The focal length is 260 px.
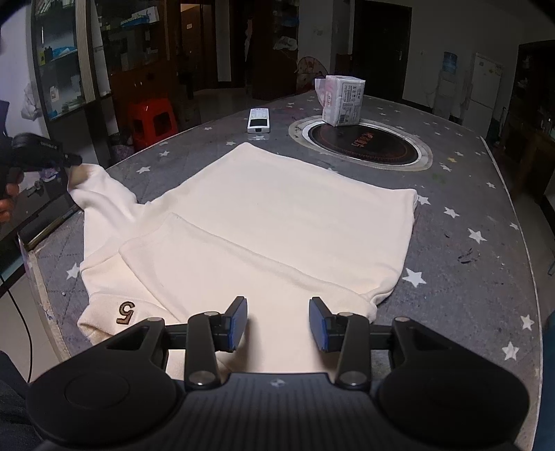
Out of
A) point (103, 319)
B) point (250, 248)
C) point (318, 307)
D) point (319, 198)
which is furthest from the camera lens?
point (319, 198)

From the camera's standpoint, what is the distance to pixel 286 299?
19.6 cm

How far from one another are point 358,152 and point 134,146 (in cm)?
194.4

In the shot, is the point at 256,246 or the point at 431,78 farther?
the point at 431,78

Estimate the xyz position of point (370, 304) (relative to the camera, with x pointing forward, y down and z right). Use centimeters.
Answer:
(18.1, 4.8, 7.0)

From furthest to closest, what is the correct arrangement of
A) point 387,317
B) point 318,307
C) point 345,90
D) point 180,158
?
point 345,90, point 180,158, point 387,317, point 318,307

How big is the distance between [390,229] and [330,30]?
14.067 ft

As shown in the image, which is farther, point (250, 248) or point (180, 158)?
point (180, 158)

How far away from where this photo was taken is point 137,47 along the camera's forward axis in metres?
1.548

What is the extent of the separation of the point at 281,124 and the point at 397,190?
33.4 cm

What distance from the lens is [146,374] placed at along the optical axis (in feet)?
0.168

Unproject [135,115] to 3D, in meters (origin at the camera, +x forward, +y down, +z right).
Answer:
(1.658, -0.995, -1.131)

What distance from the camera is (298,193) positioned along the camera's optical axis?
0.308 meters

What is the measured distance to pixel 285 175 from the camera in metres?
0.339

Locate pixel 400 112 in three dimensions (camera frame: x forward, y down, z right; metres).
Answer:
(0.728, -0.436, 0.420)

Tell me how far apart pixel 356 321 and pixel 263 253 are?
14.8cm

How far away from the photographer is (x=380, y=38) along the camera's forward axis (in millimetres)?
3212

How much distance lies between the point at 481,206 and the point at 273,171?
0.340 m

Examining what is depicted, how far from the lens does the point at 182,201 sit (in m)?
0.292

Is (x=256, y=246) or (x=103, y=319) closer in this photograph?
(x=103, y=319)

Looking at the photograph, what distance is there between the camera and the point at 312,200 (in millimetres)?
296

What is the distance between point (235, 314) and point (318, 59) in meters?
4.398

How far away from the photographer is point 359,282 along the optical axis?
8.16 inches
